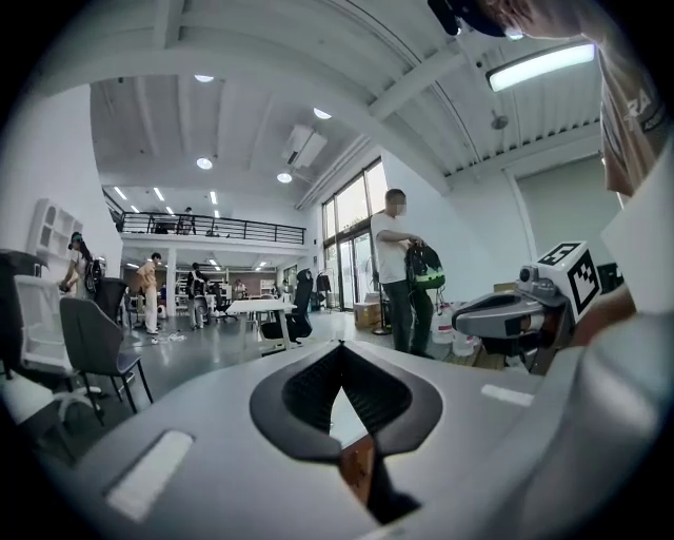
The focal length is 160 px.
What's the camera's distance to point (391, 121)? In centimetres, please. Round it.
127 centimetres
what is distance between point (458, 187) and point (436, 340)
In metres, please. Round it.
2.43 metres
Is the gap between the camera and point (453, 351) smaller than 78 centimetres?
no
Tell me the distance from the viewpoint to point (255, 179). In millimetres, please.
5470 millimetres
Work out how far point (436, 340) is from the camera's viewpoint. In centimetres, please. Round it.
183 centimetres
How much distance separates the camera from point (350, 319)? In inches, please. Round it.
155 inches
